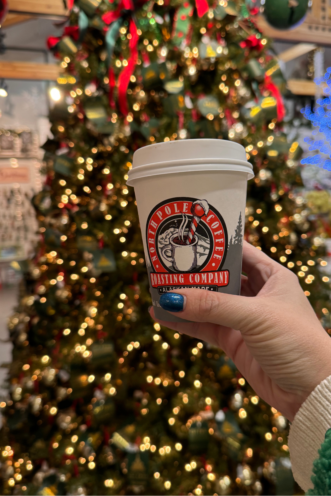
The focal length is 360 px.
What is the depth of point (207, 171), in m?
0.247
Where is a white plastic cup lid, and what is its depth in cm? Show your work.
Position in the image: (189, 157)
Edges: (132, 162), (245, 154)
Size in pixels = sqrt((245 - 132)**2 + (162 - 154)**2) = 113 px
Real size ~ 7.9 cm
Distance = focal length * real size / size in pixels = 360 * 7.9 / 113 = 25.2 cm
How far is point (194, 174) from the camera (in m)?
0.247
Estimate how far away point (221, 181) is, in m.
0.254
